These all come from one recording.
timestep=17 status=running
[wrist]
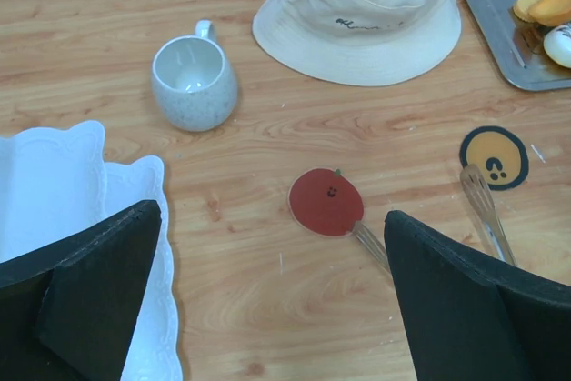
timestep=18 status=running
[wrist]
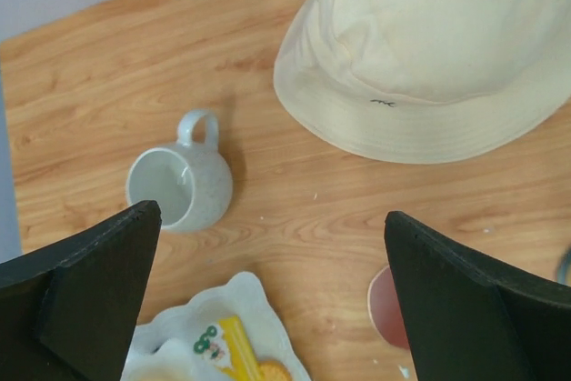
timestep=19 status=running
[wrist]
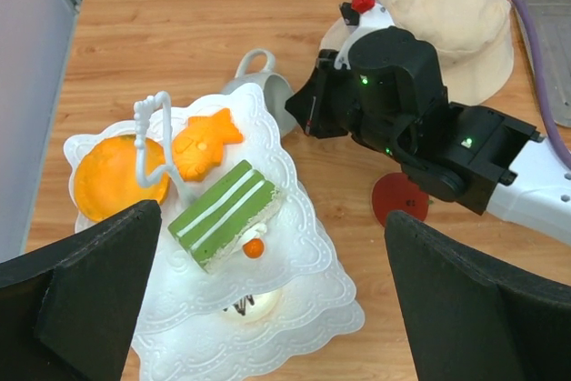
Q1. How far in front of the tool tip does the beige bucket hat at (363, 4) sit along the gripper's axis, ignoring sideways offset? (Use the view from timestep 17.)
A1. about 354 millimetres

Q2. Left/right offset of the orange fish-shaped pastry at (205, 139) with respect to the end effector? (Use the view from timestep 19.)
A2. left: 48 millimetres

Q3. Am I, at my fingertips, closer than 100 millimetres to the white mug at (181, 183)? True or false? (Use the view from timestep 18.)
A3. false

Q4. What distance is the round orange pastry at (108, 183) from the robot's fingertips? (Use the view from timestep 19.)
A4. about 145 millimetres

